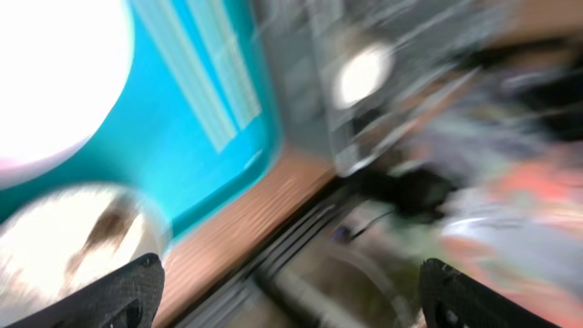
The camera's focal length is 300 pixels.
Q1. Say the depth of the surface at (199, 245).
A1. 0.341 m

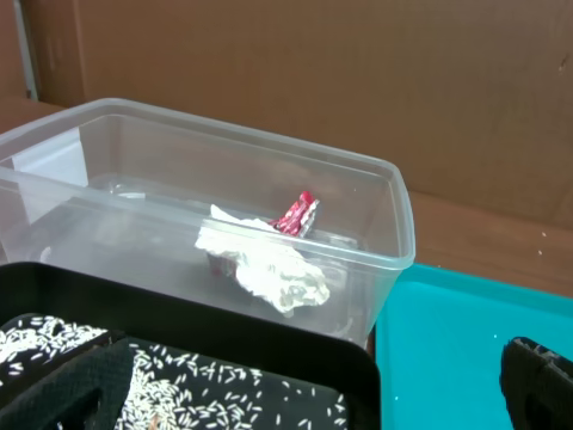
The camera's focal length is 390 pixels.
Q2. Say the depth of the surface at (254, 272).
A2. 0.291 m

